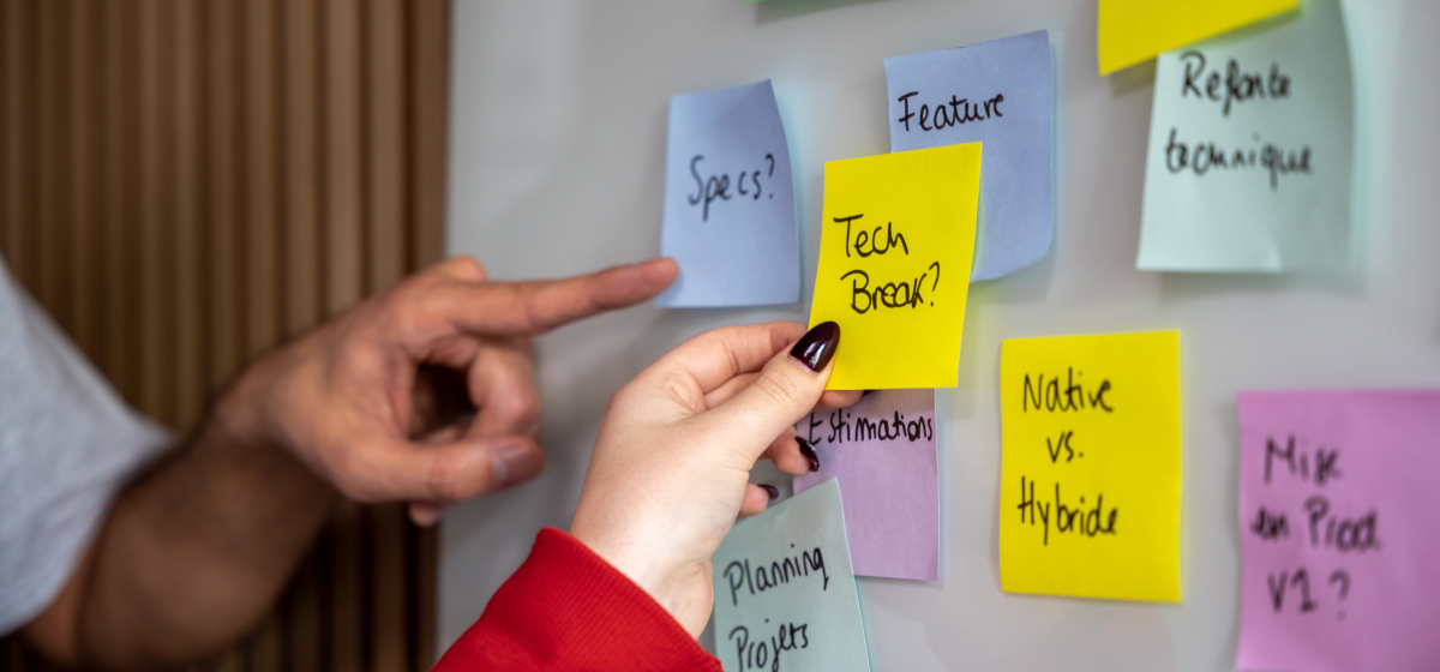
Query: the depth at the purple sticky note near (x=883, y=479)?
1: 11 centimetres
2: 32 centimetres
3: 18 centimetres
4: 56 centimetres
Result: 2
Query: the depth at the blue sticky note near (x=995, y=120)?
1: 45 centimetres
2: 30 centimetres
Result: 2
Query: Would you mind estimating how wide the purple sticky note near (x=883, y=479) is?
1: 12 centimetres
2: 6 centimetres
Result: 2
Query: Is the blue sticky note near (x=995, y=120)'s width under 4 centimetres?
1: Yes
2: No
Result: 2
